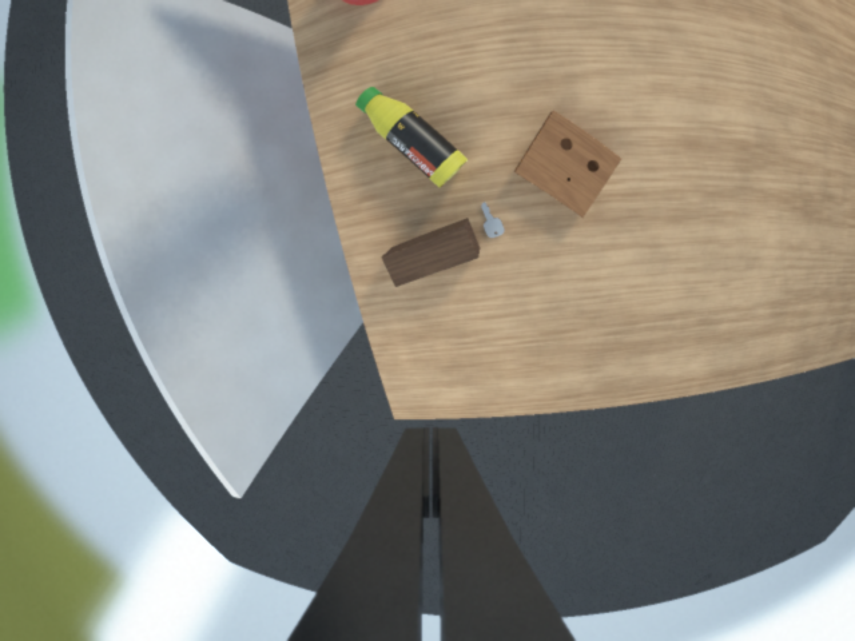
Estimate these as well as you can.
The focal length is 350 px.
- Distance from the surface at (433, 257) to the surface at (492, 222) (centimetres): 8.2 cm
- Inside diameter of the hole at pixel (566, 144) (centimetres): 1.4 cm
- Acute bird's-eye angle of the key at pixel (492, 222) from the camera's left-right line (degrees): 65°
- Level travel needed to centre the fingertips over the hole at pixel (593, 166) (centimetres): 14.9 cm
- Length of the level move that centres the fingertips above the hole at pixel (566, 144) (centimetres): 14.0 cm
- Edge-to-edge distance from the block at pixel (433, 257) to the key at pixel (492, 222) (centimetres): 1.4 cm
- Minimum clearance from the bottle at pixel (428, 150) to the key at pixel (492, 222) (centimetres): 4.7 cm
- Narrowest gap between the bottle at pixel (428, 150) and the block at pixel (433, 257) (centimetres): 4.6 cm
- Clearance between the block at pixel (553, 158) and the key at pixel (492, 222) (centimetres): 5.0 cm
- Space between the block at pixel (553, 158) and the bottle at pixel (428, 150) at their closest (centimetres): 5.2 cm
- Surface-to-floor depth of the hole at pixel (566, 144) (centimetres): 0.7 cm
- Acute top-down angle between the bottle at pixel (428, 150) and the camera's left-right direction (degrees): 43°
